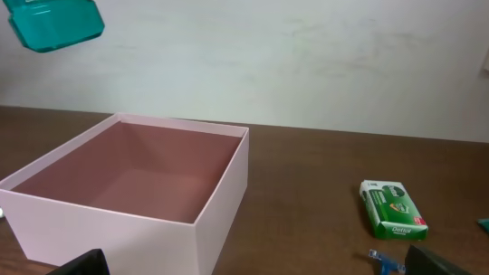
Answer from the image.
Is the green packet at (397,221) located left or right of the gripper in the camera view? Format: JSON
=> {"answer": "right"}
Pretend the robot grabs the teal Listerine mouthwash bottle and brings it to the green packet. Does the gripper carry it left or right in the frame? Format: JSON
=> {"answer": "right"}
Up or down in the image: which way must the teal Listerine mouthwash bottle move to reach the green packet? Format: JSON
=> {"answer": "down"}
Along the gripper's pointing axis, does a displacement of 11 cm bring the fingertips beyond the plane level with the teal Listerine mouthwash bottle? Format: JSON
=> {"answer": false}
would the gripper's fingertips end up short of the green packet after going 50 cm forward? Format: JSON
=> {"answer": false}
